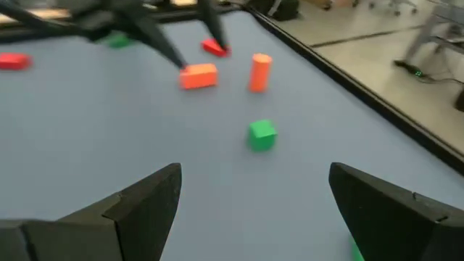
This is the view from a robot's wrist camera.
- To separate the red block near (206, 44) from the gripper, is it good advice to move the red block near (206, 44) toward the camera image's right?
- No
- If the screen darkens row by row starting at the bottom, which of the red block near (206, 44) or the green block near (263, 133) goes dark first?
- The green block
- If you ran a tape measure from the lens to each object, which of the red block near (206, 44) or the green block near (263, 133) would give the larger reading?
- The red block
